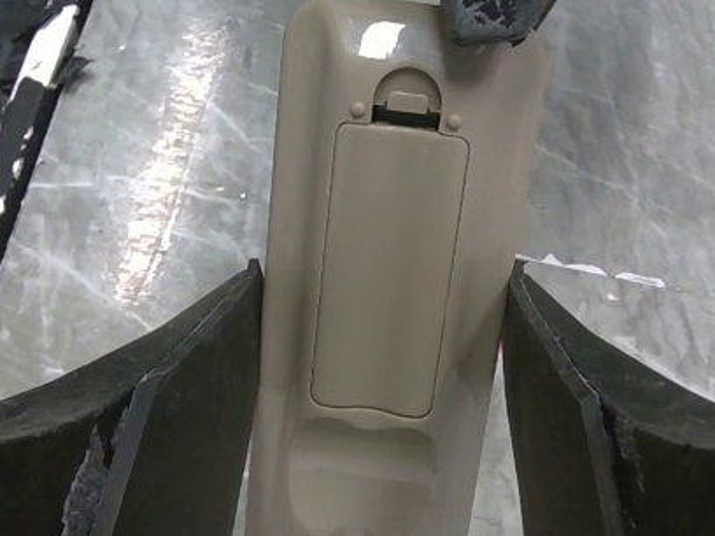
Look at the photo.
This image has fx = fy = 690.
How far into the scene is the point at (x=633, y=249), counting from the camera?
0.239 metres
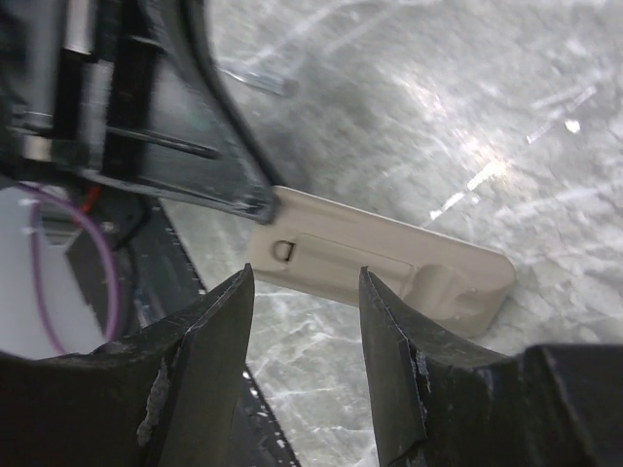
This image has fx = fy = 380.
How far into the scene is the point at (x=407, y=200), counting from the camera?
0.238 metres
